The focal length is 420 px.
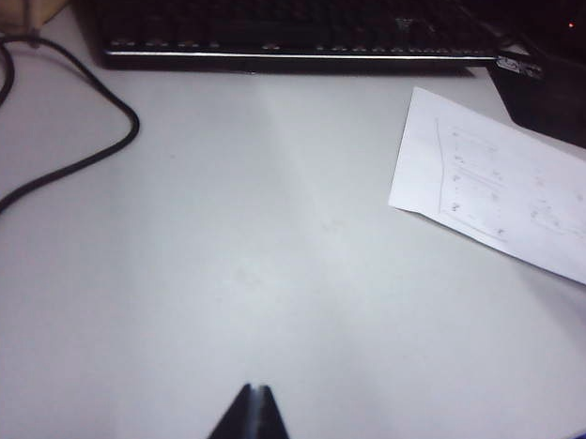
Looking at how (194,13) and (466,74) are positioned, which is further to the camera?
(466,74)

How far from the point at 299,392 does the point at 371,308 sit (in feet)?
0.214

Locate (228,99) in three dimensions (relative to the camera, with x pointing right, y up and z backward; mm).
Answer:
(-49, 91, -326)

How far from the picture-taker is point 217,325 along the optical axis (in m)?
0.200

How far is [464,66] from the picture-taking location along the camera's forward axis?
0.466m

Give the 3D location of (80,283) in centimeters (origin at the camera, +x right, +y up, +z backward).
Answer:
(-9.6, -2.9, -19.5)

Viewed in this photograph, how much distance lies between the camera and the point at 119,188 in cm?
23.8

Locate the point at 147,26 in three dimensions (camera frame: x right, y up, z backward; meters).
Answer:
(-0.103, 0.137, -0.306)

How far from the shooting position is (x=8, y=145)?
0.234m

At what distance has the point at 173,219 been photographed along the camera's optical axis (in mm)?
235

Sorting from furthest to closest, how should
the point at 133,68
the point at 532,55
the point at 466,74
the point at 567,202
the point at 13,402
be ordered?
1. the point at 532,55
2. the point at 466,74
3. the point at 567,202
4. the point at 133,68
5. the point at 13,402

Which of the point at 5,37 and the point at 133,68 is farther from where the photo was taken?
the point at 133,68

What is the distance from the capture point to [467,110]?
443 millimetres

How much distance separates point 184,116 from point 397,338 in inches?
7.87

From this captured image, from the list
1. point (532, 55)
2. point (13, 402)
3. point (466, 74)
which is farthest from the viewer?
point (532, 55)

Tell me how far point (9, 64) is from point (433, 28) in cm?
39.3

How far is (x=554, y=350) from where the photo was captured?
251mm

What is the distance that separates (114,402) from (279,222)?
0.128m

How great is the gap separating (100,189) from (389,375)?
0.588 ft

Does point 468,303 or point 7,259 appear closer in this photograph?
point 7,259

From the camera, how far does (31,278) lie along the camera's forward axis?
0.623 feet

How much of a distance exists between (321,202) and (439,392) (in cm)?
13.0

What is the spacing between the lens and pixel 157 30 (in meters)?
0.309
